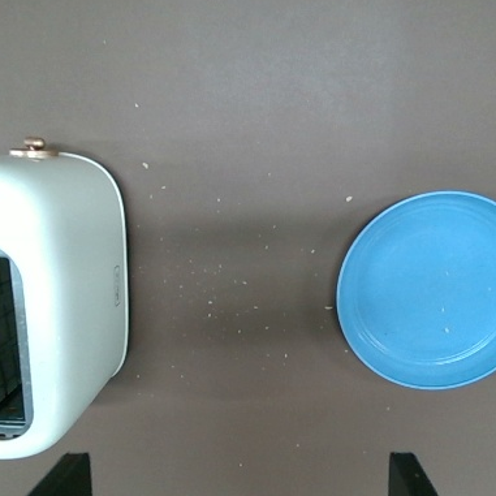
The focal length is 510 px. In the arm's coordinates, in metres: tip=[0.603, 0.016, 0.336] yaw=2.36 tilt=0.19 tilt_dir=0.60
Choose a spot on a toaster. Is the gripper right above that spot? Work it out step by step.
Toaster: pixel (61, 280)
Going straight down, the gripper lands at: (275, 238)
Error right in the image ~ -0.148 m
Error up in the image ~ 0.004 m
Image right, in the arm's axes = (cos(yaw), sin(yaw)) = (cos(2.36), sin(2.36)) = (-0.710, 0.704)
Image up, in the arm's axes = (-sin(yaw), cos(yaw)) = (-0.704, -0.710)
Move = error right * image right + error up * image up = -0.148 * (-0.710, 0.704) + 0.004 * (-0.704, -0.710) = (0.102, -0.107) m
Goal = tip + move = (0.603, 0.016) + (0.102, -0.107) = (0.705, -0.091) m
Length of the move = sqrt(0.102**2 + (-0.107)**2) = 0.148 m
Lined up (within 0.02 m)? 0.148 >= 0.02, so no
